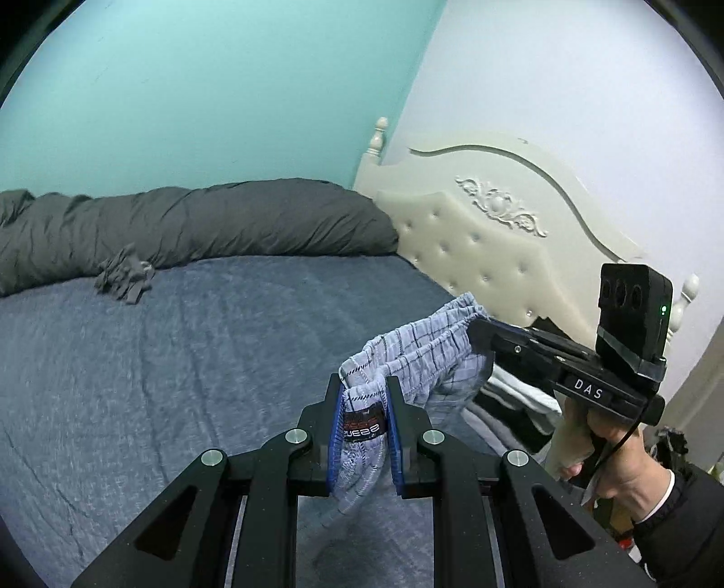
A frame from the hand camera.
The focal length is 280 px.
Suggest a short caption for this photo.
Grippers handling checked clothing over a bed
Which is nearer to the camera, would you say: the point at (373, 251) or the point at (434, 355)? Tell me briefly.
The point at (434, 355) is nearer.
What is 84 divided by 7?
It's 12.
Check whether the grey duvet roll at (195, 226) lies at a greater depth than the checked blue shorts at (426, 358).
Yes
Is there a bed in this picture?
Yes, there is a bed in the picture.
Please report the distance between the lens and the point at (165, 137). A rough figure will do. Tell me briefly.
Maybe 67 cm.
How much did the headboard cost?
The photo can't tell us what the headboard cost.
